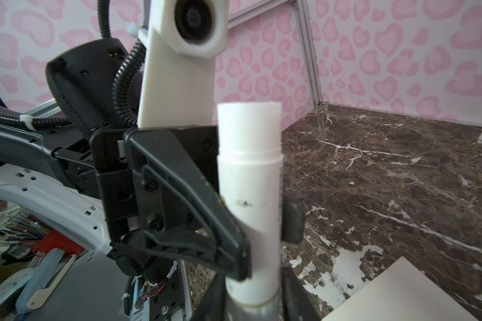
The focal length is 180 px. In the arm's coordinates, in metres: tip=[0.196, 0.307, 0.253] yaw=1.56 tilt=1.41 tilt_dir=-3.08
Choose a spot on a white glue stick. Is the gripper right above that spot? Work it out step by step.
White glue stick: at (250, 158)
Spot straight below the gripper: (251, 263)
Offset right in the picture ~ 0.024 m
Offset up in the picture ~ 0.002 m
Picture right, in the arm's axes = (cos(yaw), sin(yaw)) = (cos(1.56), sin(1.56)) = (0.011, 1.000)
Picture up, in the arm's axes = (-sin(yaw), cos(yaw)) = (-1.000, 0.011)
Move = offset right * picture right + offset up * picture up = 0.024 * (0.011, 1.000) + 0.002 * (-1.000, 0.011) = (-0.002, 0.024) m
New position = tip + move = (0.196, 0.307) + (-0.002, 0.024) = (0.194, 0.331) m
Distance to move = sqrt((-0.002)**2 + 0.024**2) = 0.024 m
Lined up (within 0.02 m)? 0.024 >= 0.02, so no
